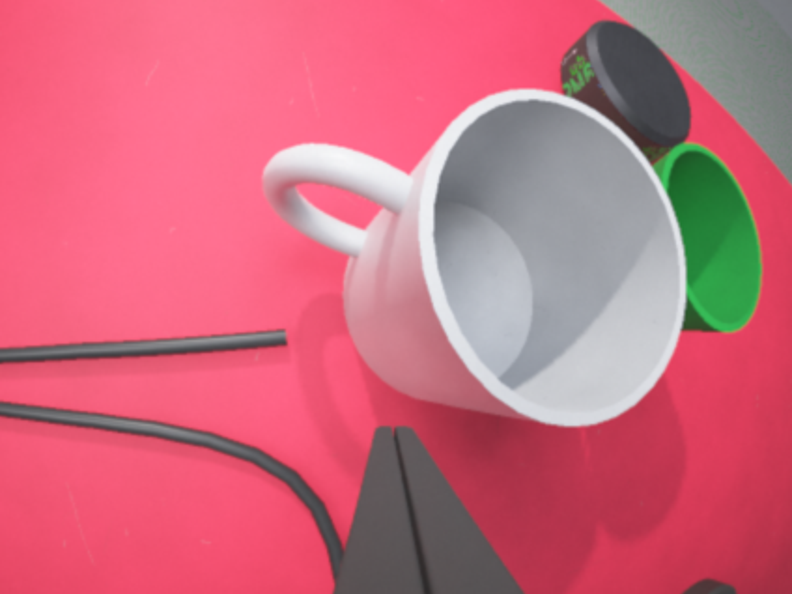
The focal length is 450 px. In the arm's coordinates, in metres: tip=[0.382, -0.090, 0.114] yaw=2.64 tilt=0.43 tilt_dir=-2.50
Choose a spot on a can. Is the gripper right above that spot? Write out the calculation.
Can: pixel (628, 86)
Where the gripper would land: (332, 401)
Error right in the picture ≈ 0.143 m
Error up in the picture ≈ 0.147 m
Picture right, in the arm's axes = (cos(yaw), sin(yaw)) = (cos(2.64), sin(2.64)) = (-0.877, 0.481)
Picture up, in the arm's axes = (-sin(yaw), cos(yaw)) = (-0.481, -0.877)
Move = error right × picture right + error up × picture up = 0.143 × (-0.877, 0.481) + 0.147 × (-0.481, -0.877) = (-0.196, -0.060) m
Goal = tip + move = (0.382, -0.090) + (-0.196, -0.060) = (0.186, -0.150) m
Length of the move = √((-0.196)² + (-0.060)²) = 0.205 m
Lined up (within 0.02 m)? 0.205 ≥ 0.02, so no
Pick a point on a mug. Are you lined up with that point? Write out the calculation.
Mug: pixel (510, 256)
Where the gripper would land: (332, 401)
Error right in the picture ≈ 0.076 m
Error up in the picture ≈ 0.060 m
Picture right, in the arm's axes = (cos(yaw), sin(yaw)) = (cos(2.64), sin(2.64)) = (-0.877, 0.481)
Picture up, in the arm's axes = (-sin(yaw), cos(yaw)) = (-0.481, -0.877)
Move = error right × picture right + error up × picture up = 0.076 × (-0.877, 0.481) + 0.060 × (-0.481, -0.877) = (-0.096, -0.016) m
Goal = tip + move = (0.382, -0.090) + (-0.096, -0.016) = (0.286, -0.106) m
Length of the move = √((-0.096)² + (-0.016)²) = 0.097 m
Lined up (within 0.02 m)? 0.097 ≥ 0.02, so no
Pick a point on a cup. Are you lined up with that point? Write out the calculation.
Cup: pixel (712, 240)
Where the gripper would land: (332, 401)
Error right in the picture ≈ 0.151 m
Error up in the picture ≈ 0.059 m
Picture right, in the arm's axes = (cos(yaw), sin(yaw)) = (cos(2.64), sin(2.64)) = (-0.877, 0.481)
Picture up, in the arm's axes = (-sin(yaw), cos(yaw)) = (-0.481, -0.877)
Move = error right × picture right + error up × picture up = 0.151 × (-0.877, 0.481) + 0.059 × (-0.481, -0.877) = (-0.161, 0.021) m
Goal = tip + move = (0.382, -0.090) + (-0.161, 0.021) = (0.221, -0.069) m
Length of the move = √((-0.161)² + 0.021²) = 0.162 m
Lined up (within 0.02 m)? 0.162 ≥ 0.02, so no
